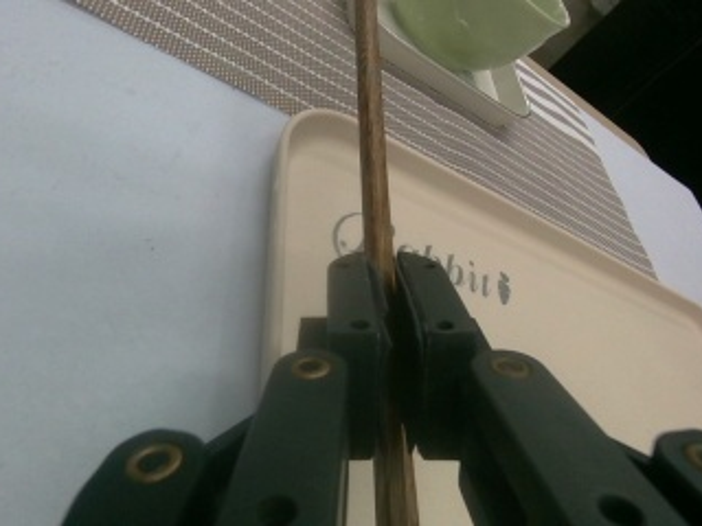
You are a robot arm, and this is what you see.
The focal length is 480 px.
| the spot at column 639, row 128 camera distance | 139.6 cm |
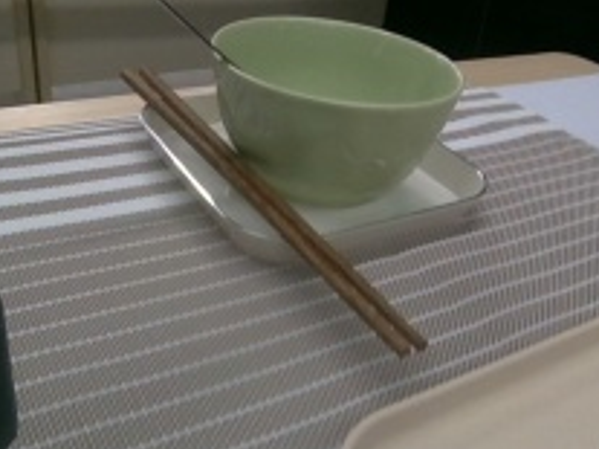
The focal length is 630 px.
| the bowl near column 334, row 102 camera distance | 25.8 cm |
